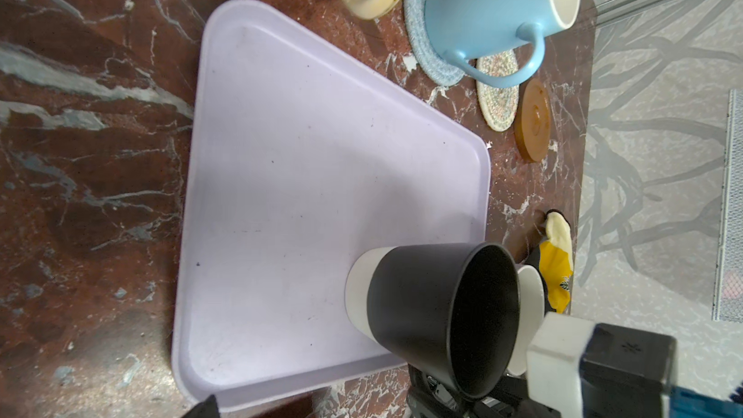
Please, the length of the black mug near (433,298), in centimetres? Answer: 12.1 centimetres
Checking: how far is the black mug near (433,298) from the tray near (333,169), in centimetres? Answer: 11.5 centimetres
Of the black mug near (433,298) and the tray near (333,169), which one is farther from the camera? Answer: the tray
